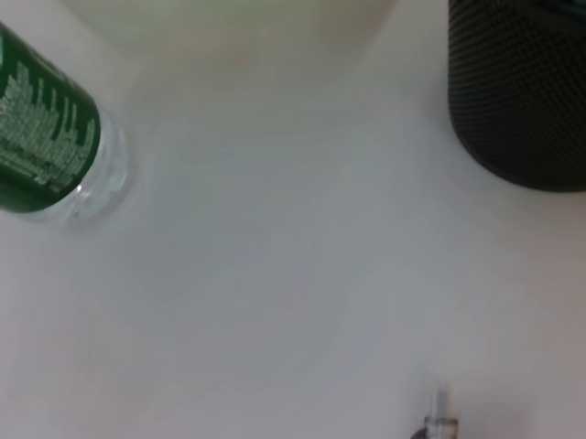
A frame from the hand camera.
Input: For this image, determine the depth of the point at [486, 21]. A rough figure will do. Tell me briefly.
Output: The point at [486, 21] is at a depth of 5 inches.
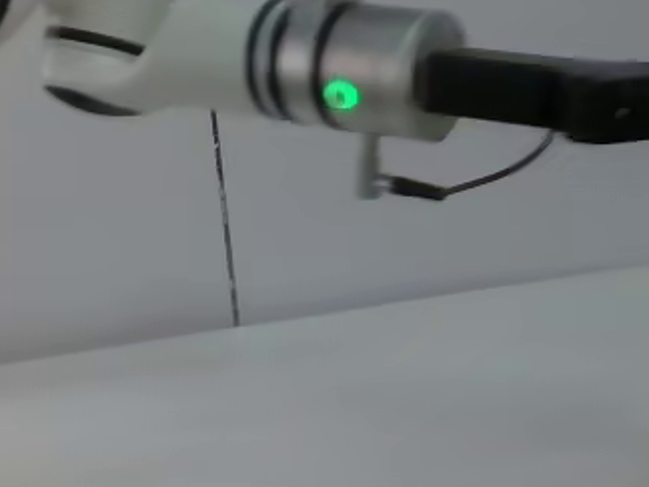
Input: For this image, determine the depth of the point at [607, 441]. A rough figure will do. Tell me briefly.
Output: The point at [607, 441] is at a depth of 25 inches.
